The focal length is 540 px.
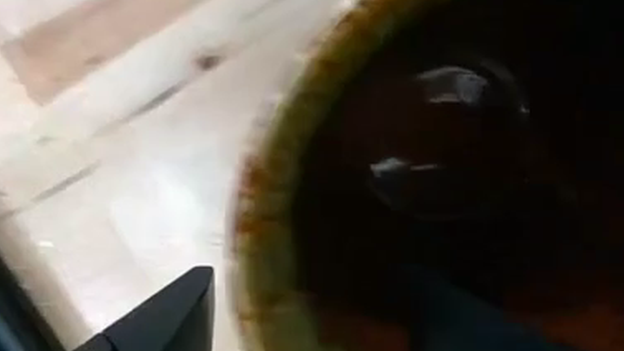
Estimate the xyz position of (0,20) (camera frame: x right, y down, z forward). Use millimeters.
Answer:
(-110, -55, 183)

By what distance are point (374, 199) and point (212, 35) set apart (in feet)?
0.254

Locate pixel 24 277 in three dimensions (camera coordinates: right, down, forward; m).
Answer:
(-0.118, 0.041, 0.208)

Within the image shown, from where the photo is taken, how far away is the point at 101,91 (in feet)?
0.616

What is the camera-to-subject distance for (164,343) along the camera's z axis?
69 mm

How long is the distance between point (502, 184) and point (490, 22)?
5.0 cm

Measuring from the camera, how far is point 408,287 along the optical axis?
101 millimetres

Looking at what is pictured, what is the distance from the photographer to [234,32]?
181 mm

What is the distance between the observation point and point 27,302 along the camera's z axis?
0.684 feet

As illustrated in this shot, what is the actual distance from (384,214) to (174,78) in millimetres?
86

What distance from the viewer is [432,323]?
0.293 ft

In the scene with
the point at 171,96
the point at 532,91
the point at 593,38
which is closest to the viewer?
the point at 593,38

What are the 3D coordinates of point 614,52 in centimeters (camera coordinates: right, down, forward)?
(7.5, -3.0, 14.0)

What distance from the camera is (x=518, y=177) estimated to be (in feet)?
0.568

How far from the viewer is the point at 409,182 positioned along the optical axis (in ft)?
0.588

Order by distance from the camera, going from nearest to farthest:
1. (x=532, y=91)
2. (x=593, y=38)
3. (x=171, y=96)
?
(x=593, y=38)
(x=532, y=91)
(x=171, y=96)

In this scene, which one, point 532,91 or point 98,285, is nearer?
point 532,91

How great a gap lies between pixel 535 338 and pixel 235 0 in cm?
14.2

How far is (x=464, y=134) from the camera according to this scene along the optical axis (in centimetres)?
17.5

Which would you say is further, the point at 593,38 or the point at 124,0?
the point at 124,0

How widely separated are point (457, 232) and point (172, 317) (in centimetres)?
12.1

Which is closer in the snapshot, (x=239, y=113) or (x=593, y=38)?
(x=593, y=38)

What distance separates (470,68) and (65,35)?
0.447 feet
